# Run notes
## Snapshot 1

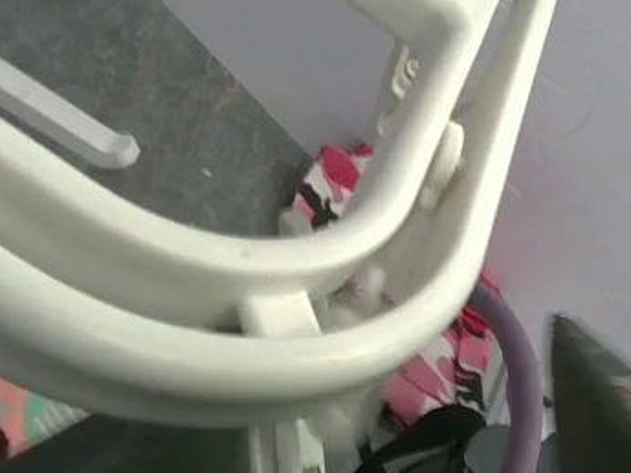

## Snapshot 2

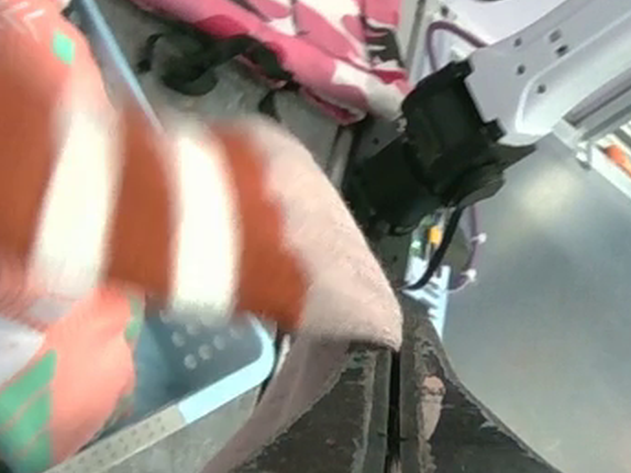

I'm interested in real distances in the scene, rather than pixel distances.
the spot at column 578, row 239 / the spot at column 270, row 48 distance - 39.9 centimeters
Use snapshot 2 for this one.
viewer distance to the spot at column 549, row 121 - 51.1 centimeters
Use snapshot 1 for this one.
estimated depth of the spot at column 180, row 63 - 85.1 centimeters
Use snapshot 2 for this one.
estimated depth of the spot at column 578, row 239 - 80.1 centimeters
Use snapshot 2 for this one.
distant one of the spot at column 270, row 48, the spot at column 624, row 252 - the spot at column 624, row 252
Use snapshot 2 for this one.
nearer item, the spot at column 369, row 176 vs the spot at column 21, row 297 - the spot at column 21, row 297
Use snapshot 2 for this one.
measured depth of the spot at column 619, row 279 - 81.4 centimeters
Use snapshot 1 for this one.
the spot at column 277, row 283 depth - 9.8 centimeters
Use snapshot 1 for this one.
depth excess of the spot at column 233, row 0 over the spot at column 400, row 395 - 18.9 centimeters
